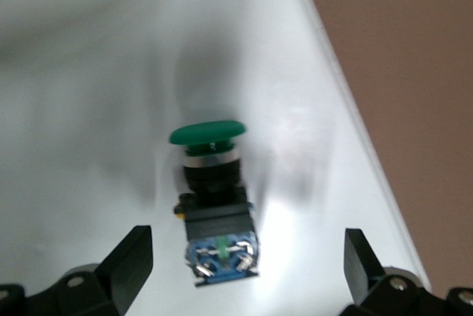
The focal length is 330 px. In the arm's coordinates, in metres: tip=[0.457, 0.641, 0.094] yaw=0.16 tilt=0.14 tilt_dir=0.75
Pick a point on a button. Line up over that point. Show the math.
Button: pixel (211, 188)
Where the gripper would land: (250, 229)
Offset right in the picture: about -0.020 m
Offset up in the picture: about 0.020 m
Picture right, in the arm's axes = (cos(yaw), sin(yaw)) = (cos(0.16), sin(0.16)) = (0.987, 0.159)
Picture up, in the arm's axes = (-sin(yaw), cos(yaw)) = (-0.159, 0.987)
Move = offset right * picture right + offset up * picture up = -0.020 * (0.987, 0.159) + 0.020 * (-0.159, 0.987) = (-0.023, 0.017) m
Goal = tip + move = (0.457, 0.641) + (-0.023, 0.017) = (0.434, 0.658) m
Distance to move = sqrt((-0.023)^2 + 0.017^2) = 0.029 m
Already lined up (within 0.02 m)? 0.029 >= 0.02, so no
